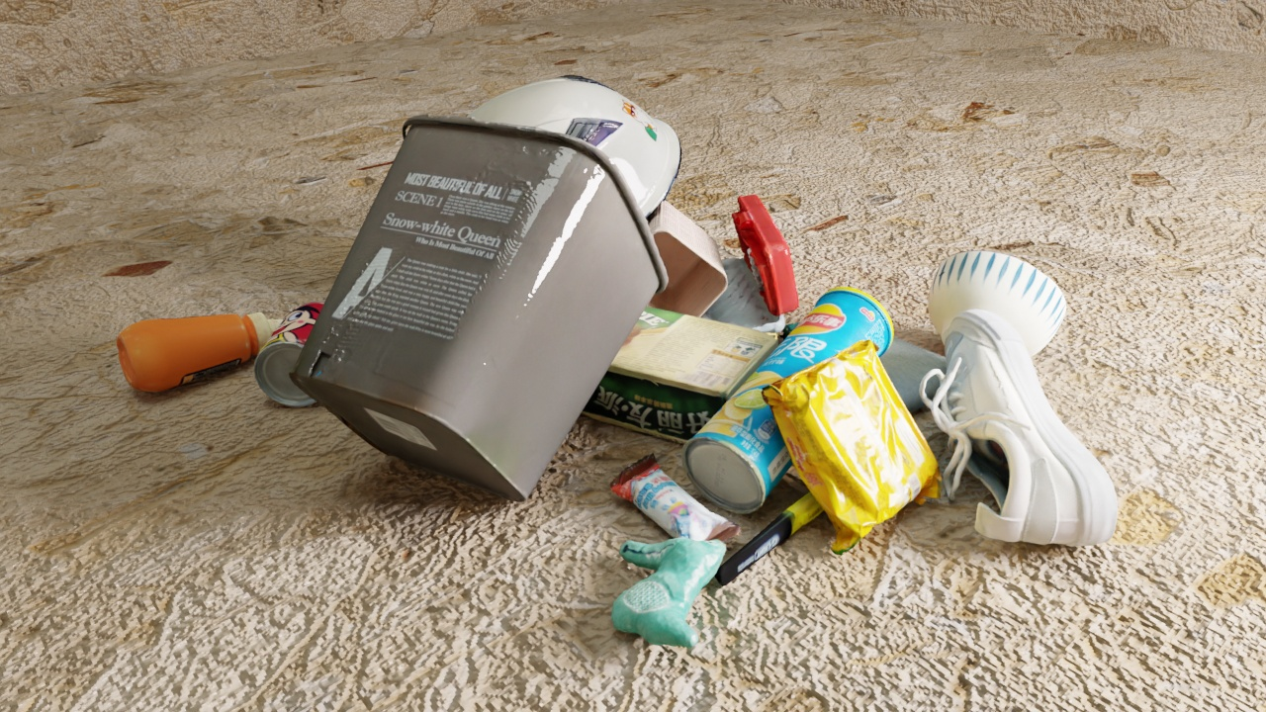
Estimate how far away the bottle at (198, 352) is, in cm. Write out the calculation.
Edge pixels: (116, 339), (275, 329)
True span ≈ 15.1 cm
Span in pixels = sqrt((275 - 116)^2 + (339 - 329)^2) = 159 px
Focal length ≈ 910 px
Distance from the camera = focal length * true span / span in pixels = 910 * 15.1 / 159 = 86.4 cm
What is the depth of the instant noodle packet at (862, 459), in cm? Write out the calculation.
Edge pixels: (817, 364), (890, 518)
True span ≈ 12.0 cm
Span in pixels = sqrt((890 - 817)^2 + (518 - 364)^2) = 170 px
Distance from the camera = focal length * true span / span in pixels = 910 * 12.0 / 170 = 64.2 cm
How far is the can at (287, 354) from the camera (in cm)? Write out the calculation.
Edge pixels: (304, 304), (297, 407)
True span ≈ 9.5 cm
Span in pixels = sqrt((304 - 297)^2 + (407 - 304)^2) = 103 px
Distance from the camera = focal length * true span / span in pixels = 910 * 9.5 / 103 = 83.9 cm
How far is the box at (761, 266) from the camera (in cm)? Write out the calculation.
Edge pixels: (755, 194), (719, 321)
True span ≈ 13.5 cm
Span in pixels = sqrt((755 - 719)^2 + (321 - 194)^2) = 132 px
Distance from the camera = focal length * true span / span in pixels = 910 * 13.5 / 132 = 93.1 cm
